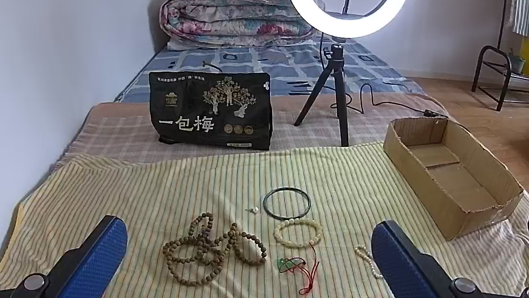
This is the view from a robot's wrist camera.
Depth reading at the cardboard box located at <464, 187> (millimetres)? -> It's about 422 mm away.
Depth reading at the black printed bag located at <193, 107> (millimetres)? -> It's about 554 mm away.
Find the true width of the black printed bag located at <193, 107>. Report lengths in millimetres. -> About 137 mm.
